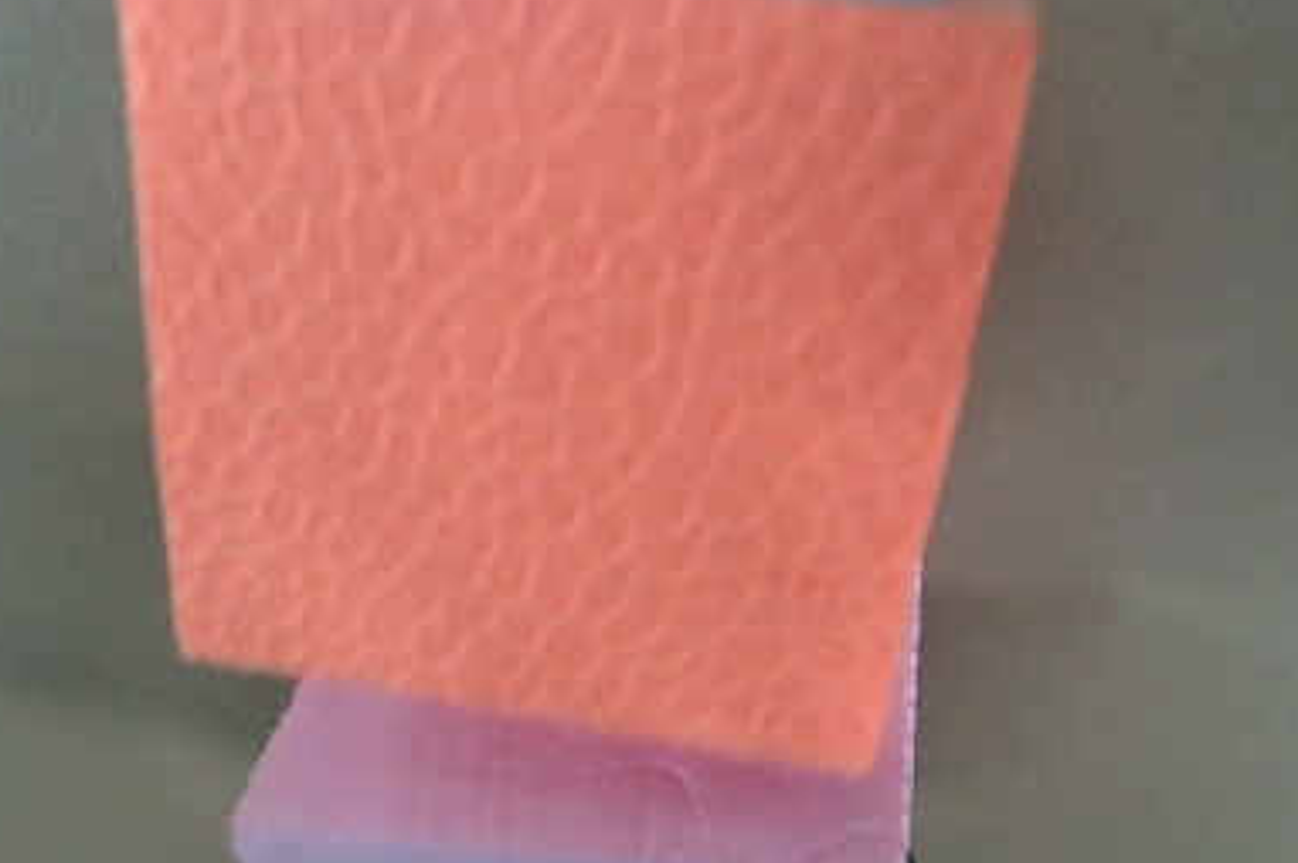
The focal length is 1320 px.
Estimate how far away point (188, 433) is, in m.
0.101
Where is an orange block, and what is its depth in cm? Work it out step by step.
Position in the image: (565, 273)
Opposite edges: (147, 326), (966, 353)
Apparent span = sqrt((966 - 147)**2 + (353 - 326)**2) = 819 px
Real span ~ 5.9 cm
Distance = focal length * real span / apparent span = 1320 * 5.9 / 819 = 9.5 cm
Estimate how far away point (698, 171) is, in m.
0.087
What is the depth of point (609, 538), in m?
0.099
